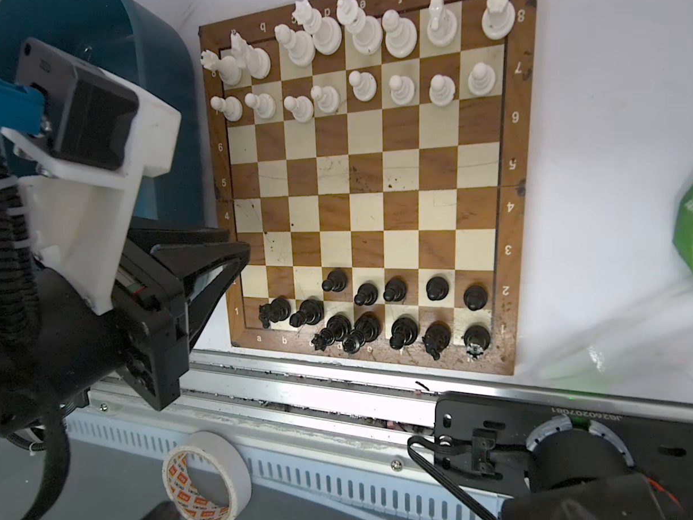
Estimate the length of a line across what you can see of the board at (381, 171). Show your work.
Real size ≈ 23.8 cm
Edge pixels: (212, 163), (525, 179)
Size in the image = √((525 - 212)² + (179 - 163)²) = 313 px
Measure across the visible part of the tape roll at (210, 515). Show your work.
Real size ≈ 8.9 cm
Edge pixels: (179, 443), (236, 518)
Size in the image = √((236 - 179)² + (518 - 443)²) = 94 px
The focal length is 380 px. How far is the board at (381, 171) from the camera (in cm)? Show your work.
Depth = focal length × real size / size in the image = 380 × 23.8 / 313 = 28.9 cm
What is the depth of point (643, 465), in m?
0.255
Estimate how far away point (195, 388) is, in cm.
39.6
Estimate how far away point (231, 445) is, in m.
0.393
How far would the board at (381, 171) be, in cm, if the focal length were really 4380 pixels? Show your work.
Depth = focal length × real size / size in the image = 4380 × 23.8 / 313 = 333.0 cm
